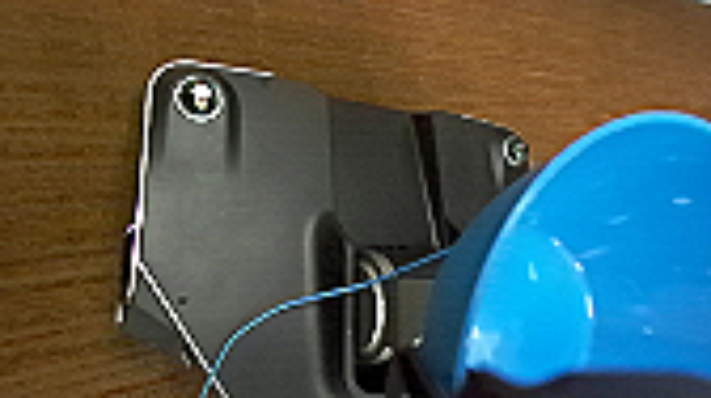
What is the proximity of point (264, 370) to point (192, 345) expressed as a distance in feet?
0.26

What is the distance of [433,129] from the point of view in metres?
0.64

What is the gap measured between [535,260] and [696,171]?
2.66 inches

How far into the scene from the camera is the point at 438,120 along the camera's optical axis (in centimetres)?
64.3

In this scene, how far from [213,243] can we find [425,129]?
39.0cm

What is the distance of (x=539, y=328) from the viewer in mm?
172

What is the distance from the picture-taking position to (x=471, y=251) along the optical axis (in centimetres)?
13.1

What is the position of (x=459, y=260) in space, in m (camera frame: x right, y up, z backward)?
(0.037, -0.022, -0.138)

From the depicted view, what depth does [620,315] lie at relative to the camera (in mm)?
174

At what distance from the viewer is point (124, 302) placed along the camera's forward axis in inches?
16.18

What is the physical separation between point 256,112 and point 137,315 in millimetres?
268

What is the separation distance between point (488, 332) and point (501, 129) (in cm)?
61.7

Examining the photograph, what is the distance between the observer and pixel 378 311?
15.86 inches

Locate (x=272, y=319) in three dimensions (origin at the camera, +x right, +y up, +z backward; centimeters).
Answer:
(-9.1, -13.4, -42.6)

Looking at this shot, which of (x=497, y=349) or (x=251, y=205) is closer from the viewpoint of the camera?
(x=497, y=349)

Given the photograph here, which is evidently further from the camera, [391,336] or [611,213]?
[391,336]

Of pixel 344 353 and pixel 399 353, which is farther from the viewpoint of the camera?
pixel 344 353

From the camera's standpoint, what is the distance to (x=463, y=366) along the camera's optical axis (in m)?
0.12

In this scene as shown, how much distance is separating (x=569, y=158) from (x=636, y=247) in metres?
0.07

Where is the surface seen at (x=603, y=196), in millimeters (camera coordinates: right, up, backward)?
(101, 1, -157)

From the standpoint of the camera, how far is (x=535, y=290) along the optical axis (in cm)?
17.2
